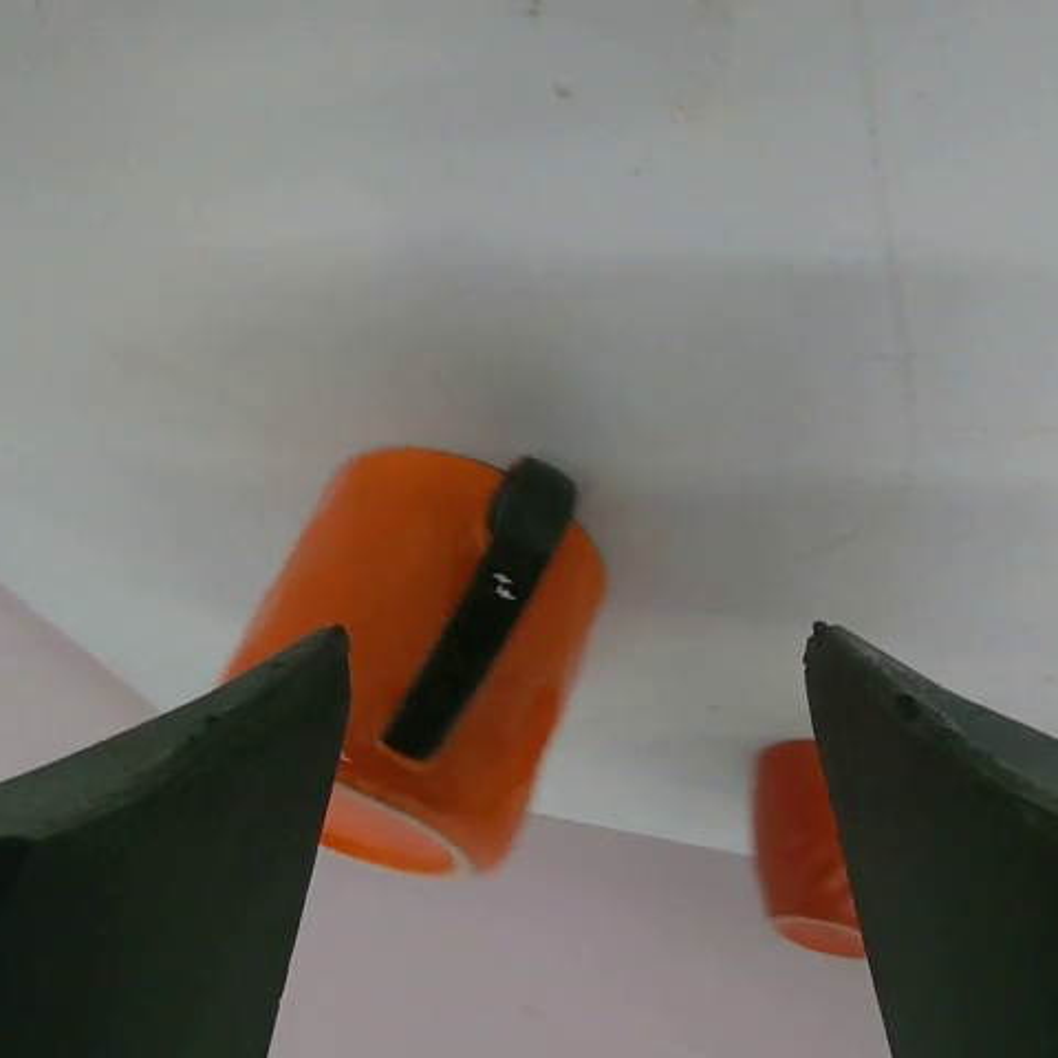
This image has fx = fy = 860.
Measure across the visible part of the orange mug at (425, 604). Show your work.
Actual span ≈ 11.1 cm
Edge pixels: (337, 849), (477, 461)
Span in pixels = √((477 − 337)² + (849 − 461)²) = 412 px
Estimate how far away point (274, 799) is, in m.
0.11
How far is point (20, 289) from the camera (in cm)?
22.1
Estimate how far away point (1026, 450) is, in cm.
16.9
